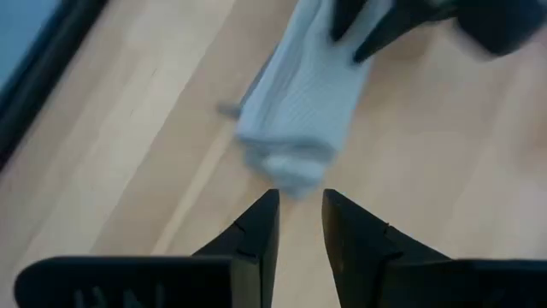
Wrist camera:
Work out whether the spot at pixel column 203, row 60 or the spot at pixel column 230, row 281 is the more distant one. -> spot at pixel column 203, row 60
does the camera sit more than 0.1 meters from the spot at pixel column 461, row 69
Return a boolean. -> true
Find the distance between the spot at pixel column 307, row 290 and the camera. Report lengths in meters. -> 0.250
Please determine how far apart the spot at pixel column 181, row 31 and the spot at pixel column 203, row 60 are. Report lengths in meters. -> 0.035
Estimate the distance from the camera to the spot at pixel column 324, row 250. Report lengths in meters. -> 0.253
For this image, determine the depth of the spot at pixel column 285, row 173. Report lengths in meters. -> 0.245
